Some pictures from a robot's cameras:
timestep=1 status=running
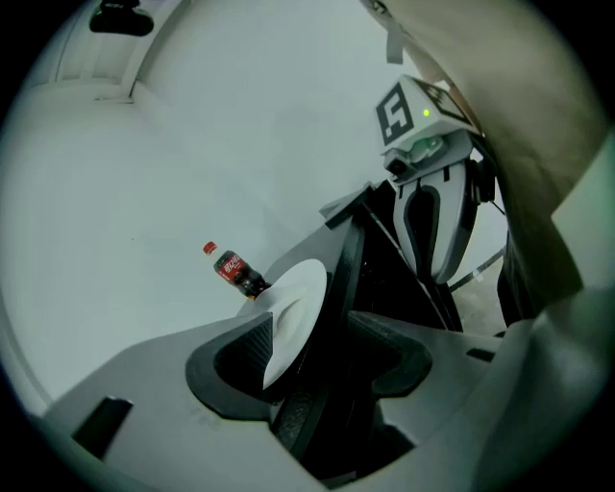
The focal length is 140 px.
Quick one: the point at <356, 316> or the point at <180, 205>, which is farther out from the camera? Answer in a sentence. Of the two, the point at <180, 205> and the point at <356, 316>, the farther is the point at <180, 205>.
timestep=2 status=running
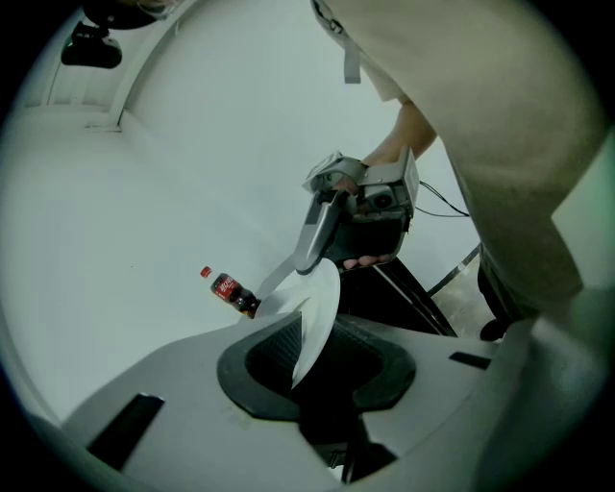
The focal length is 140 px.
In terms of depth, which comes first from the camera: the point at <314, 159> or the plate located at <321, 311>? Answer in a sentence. Of the plate located at <321, 311> and the point at <314, 159>, the one nearer the lens is the plate located at <321, 311>.
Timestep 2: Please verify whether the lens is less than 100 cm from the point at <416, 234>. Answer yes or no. yes
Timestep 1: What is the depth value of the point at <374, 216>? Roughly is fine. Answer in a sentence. The z-distance from the camera to the point at <374, 216> is 24 cm.
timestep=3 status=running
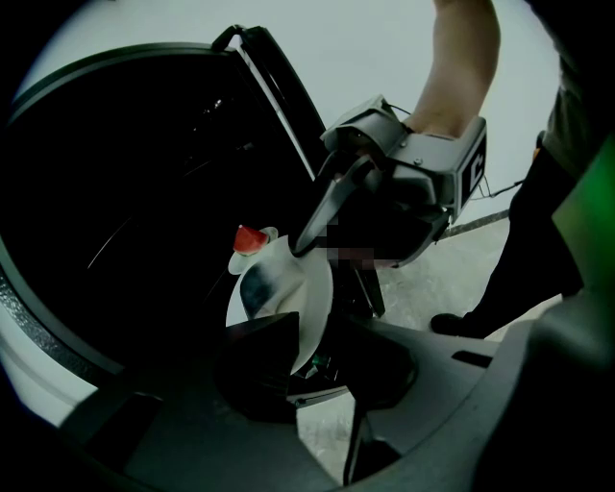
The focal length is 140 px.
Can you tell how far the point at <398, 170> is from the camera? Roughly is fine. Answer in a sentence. The estimated depth of the point at <398, 170> from the camera is 8 cm.
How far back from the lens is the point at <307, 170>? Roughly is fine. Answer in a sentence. The camera is separated from the point at <307, 170> by 26 cm.
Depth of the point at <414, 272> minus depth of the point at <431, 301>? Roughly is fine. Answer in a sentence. Compared with the point at <431, 301>, the point at <414, 272> is farther from the lens by 15 cm.
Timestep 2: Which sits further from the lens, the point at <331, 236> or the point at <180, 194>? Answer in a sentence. Out of the point at <180, 194> and the point at <331, 236>, the one further from the camera is the point at <180, 194>.
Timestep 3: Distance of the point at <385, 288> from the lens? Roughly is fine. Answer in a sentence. The camera sees the point at <385, 288> at a depth of 79 cm.
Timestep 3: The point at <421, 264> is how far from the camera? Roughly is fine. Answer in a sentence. The point at <421, 264> is at a depth of 77 cm.
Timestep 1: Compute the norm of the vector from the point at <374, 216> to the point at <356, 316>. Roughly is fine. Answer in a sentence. distance from the point at <374, 216> to the point at <356, 316> is roughly 20 cm
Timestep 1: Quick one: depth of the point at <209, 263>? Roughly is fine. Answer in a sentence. From where the picture was taken, the point at <209, 263> is about 42 cm away.
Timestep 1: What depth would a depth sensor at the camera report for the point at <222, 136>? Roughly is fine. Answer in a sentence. Measured from the camera, the point at <222, 136> is 52 cm away.
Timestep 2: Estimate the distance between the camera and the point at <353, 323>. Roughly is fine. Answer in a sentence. The range from the camera to the point at <353, 323> is 8 cm.
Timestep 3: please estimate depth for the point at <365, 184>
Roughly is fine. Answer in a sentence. The point at <365, 184> appears at a camera distance of 11 cm.
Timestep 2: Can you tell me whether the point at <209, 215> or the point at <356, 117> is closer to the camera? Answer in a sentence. From the camera's viewpoint, the closer of the point at <209, 215> and the point at <356, 117> is the point at <356, 117>.
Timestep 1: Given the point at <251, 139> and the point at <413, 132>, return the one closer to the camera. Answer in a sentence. Between the point at <251, 139> and the point at <413, 132>, the lens is nearest to the point at <413, 132>.
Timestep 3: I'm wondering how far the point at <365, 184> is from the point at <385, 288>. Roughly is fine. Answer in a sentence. The real-world distance between the point at <385, 288> and the point at <365, 184> is approximately 85 cm.
